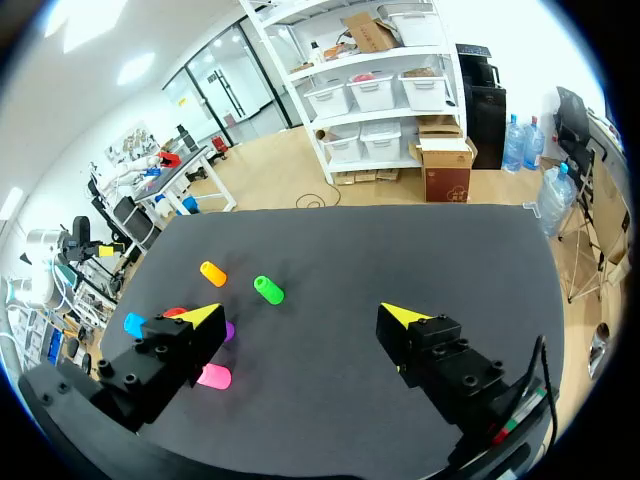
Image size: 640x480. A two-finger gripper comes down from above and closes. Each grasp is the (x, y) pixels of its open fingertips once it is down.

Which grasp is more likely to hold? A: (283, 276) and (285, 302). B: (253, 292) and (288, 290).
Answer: B

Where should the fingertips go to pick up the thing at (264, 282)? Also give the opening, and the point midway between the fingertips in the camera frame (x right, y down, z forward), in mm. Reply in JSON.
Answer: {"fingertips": [[261, 302], [280, 281]], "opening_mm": 47, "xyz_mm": [-59, 93, 325]}

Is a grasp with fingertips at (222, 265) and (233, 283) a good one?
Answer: No

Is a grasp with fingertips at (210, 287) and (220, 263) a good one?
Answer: Yes

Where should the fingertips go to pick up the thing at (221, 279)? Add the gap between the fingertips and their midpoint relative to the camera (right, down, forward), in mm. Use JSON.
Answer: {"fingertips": [[207, 284], [222, 265]], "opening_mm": 51, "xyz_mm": [-192, 86, 403]}

